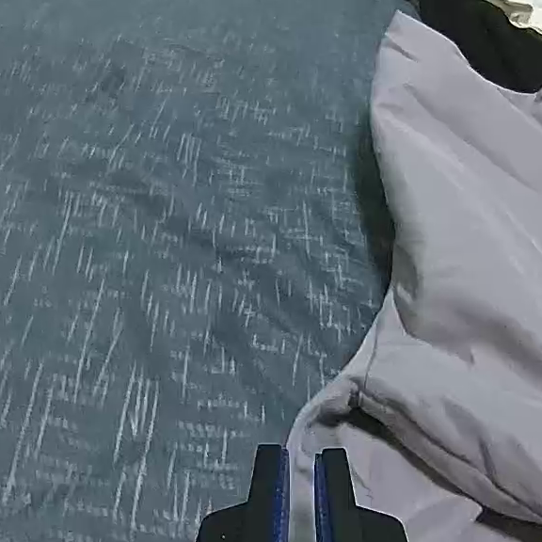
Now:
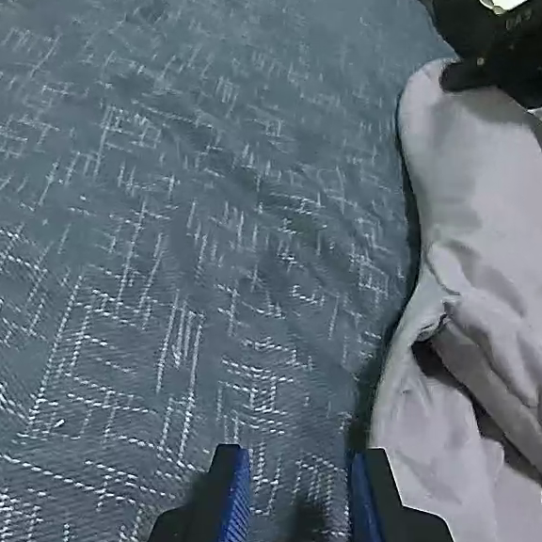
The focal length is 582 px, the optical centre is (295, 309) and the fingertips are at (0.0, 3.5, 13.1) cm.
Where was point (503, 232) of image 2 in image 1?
[453, 265]
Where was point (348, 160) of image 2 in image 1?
[317, 192]
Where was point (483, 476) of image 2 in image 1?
[449, 518]
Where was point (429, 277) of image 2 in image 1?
[377, 322]
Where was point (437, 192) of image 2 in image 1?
[402, 214]
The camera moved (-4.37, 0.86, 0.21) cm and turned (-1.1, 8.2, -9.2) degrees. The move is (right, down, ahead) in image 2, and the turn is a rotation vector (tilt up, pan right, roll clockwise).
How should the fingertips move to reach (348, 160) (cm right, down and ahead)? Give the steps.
In image 1: (317, 192)
Lens distortion: small
With the camera's turn undone = (317, 192) rotated by (1.1, -8.2, 9.2) degrees = (253, 178)
Disparity in x = 253 - 348 = -95 px
Pixels from centre = 253 - 295 = -42 px
Depth = (focal length * move right - pixels from centre * move ahead) / disparity = (582 * (-4.37) - (-42) * 0.21) / (-95) = (-2543.34 - (-8.82)) / (-95) = -2534.52 / (-95) = 26.7 cm
Right of the camera ≈ 2.5 cm
Down from the camera ≈ -7.0 cm
From the fingertips = (right, down, depth) - fingertips = (2.5, -7.0, 26.7) - (0.0, 3.5, 13.1) = (2.5, -10.5, 13.6) cm
Between the fingers? no
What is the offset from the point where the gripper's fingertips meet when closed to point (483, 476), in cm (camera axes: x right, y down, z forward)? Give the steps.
In image 1: (449, 518)
Lens distortion: large, but it has little effect on this depth
With the camera's turn undone = (449, 518) rotated by (1.1, -8.2, 9.2) degrees = (329, 516)
Disparity in x = 329 - 483 = -154 px
Pixels from centre = 329 - 295 = 34 px
Depth = (focal length * move right - pixels from centre * move ahead) / disparity = (582 * (-4.37) - 34 * 0.21) / (-154) = (-2543.34 - 7.14) / (-154) = -2550.48 / (-154) = 16.6 cm
Right of the camera ≈ 5.7 cm
Down from the camera ≈ 5.1 cm
From the fingertips = (right, down, depth) - fingertips = (5.7, 5.1, 16.6) - (0.0, 3.5, 13.1) = (5.7, 1.6, 3.5) cm
Between the fingers? no
